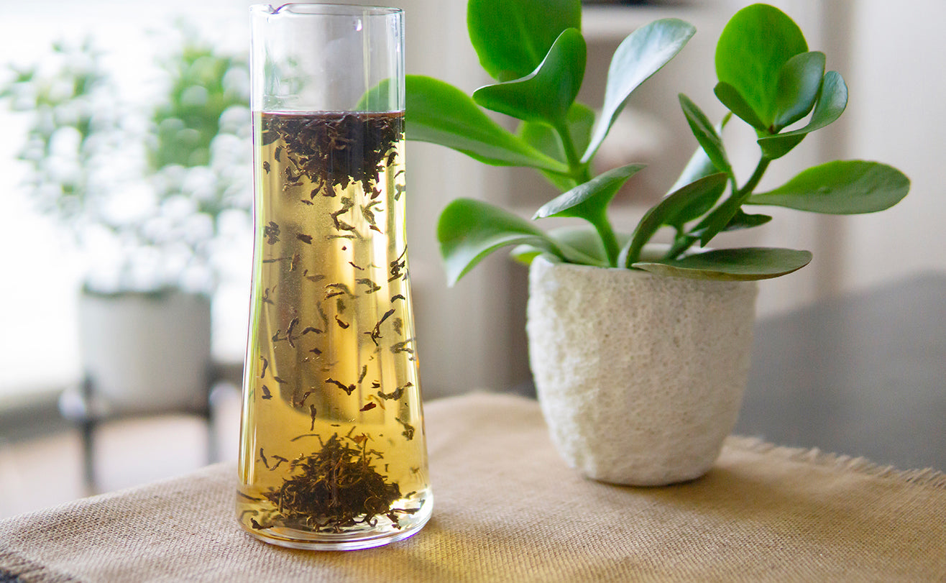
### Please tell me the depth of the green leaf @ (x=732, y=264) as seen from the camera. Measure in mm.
603 mm.

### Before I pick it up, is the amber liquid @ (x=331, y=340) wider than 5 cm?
Yes.

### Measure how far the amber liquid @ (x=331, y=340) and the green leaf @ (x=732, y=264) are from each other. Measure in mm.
194 mm.

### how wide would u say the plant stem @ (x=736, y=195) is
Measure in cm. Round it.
1 cm.

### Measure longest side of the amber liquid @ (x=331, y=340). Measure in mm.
197 mm.

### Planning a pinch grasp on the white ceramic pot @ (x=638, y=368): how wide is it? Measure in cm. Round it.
11 cm.

